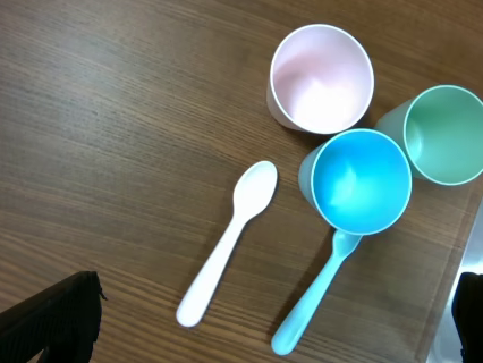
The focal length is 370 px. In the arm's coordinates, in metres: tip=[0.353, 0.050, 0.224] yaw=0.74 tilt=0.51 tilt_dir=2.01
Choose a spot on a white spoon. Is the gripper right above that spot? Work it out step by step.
White spoon: pixel (254, 188)
Going straight down, the gripper lands at: (234, 206)
Offset right in the image ≈ 0.018 m
Offset up in the image ≈ 0.015 m
Image right, in the arm's axes = (cos(yaw), sin(yaw)) = (cos(0.74), sin(0.74)) = (0.738, 0.674)
Image up, in the arm's axes = (-sin(yaw), cos(yaw)) = (-0.674, 0.738)
Move = offset right * image right + offset up * image up = 0.018 * (0.738, 0.674) + 0.015 * (-0.674, 0.738) = (0.003, 0.023) m
Target = tip + move = (0.353, 0.050) + (0.003, 0.023) = (0.356, 0.073) m
Length of the move = sqrt(0.003^2 + 0.023^2) = 0.023 m
Lined up (within 0.02 m)? 0.023 >= 0.02, so no
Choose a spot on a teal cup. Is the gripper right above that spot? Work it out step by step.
Teal cup: pixel (441, 128)
Going straight down, the gripper lands at: (234, 206)
Offset right in the image ≈ 0.186 m
Offset up in the image ≈ 0.071 m
Image right, in the arm's axes = (cos(yaw), sin(yaw)) = (cos(0.74), sin(0.74)) = (0.738, 0.674)
Image up, in the arm's axes = (-sin(yaw), cos(yaw)) = (-0.674, 0.738)
Move = offset right * image right + offset up * image up = 0.186 * (0.738, 0.674) + 0.071 * (-0.674, 0.738) = (0.089, 0.178) m
Target = tip + move = (0.353, 0.050) + (0.089, 0.178) = (0.442, 0.228) m
Length of the move = sqrt(0.089^2 + 0.178^2) = 0.199 m
Lined up (within 0.02 m)? 0.199 >= 0.02, so no
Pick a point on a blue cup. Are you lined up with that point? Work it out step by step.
Blue cup: pixel (355, 176)
Going straight down, the gripper lands at: (234, 206)
Offset right in the image ≈ 0.110 m
Offset up in the image ≈ 0.027 m
Image right, in the arm's axes = (cos(yaw), sin(yaw)) = (cos(0.74), sin(0.74)) = (0.738, 0.674)
Image up, in the arm's axes = (-sin(yaw), cos(yaw)) = (-0.674, 0.738)
Move = offset right * image right + offset up * image up = 0.110 * (0.738, 0.674) + 0.027 * (-0.674, 0.738) = (0.063, 0.094) m
Target = tip + move = (0.353, 0.050) + (0.063, 0.094) = (0.416, 0.144) m
Length of the move = sqrt(0.063^2 + 0.094^2) = 0.113 m
Lined up (within 0.02 m)? 0.113 >= 0.02, so no
